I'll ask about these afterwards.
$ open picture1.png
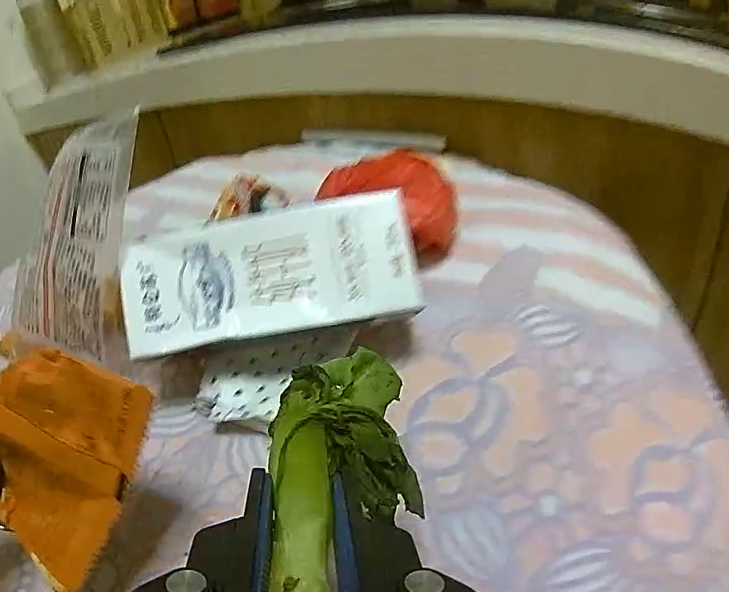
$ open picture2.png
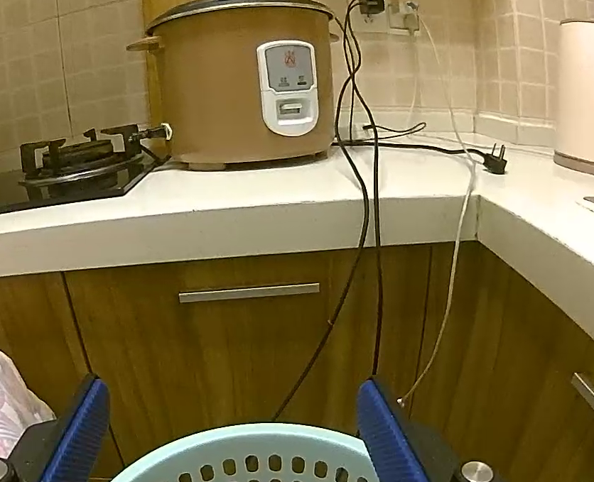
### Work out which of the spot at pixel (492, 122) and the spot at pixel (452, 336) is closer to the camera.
the spot at pixel (452, 336)

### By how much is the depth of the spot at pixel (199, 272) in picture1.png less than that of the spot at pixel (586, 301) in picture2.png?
4.8 centimeters

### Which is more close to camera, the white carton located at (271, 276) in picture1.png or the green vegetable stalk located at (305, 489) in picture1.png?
the green vegetable stalk

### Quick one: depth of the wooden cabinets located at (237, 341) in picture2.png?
46.7 centimeters

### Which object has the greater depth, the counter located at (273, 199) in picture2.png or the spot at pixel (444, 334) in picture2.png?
the spot at pixel (444, 334) in picture2.png

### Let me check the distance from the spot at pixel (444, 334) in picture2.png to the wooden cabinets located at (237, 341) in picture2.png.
24.2 centimeters

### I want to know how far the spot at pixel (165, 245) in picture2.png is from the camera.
40.6 centimeters

